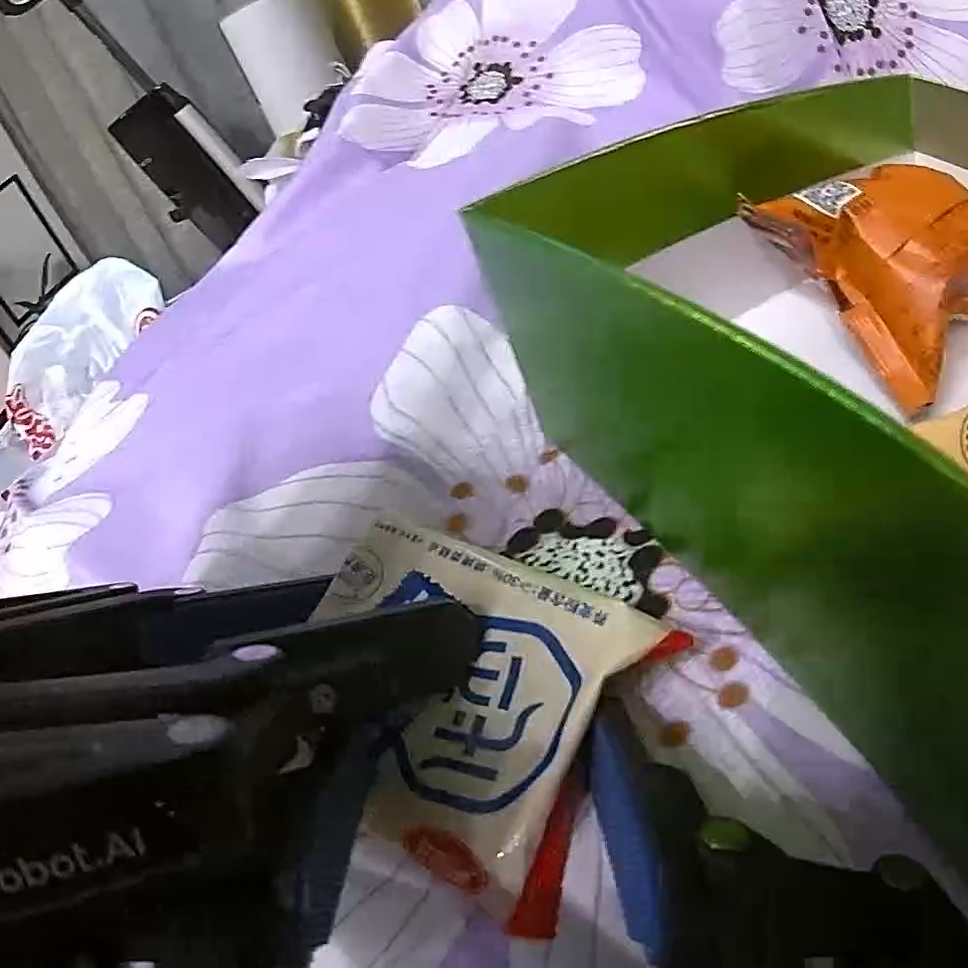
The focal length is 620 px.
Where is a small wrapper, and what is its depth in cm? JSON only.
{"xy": [470, 779], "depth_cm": 11.2}
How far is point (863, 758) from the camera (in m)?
0.10
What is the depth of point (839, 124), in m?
0.14
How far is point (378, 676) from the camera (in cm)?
10.1
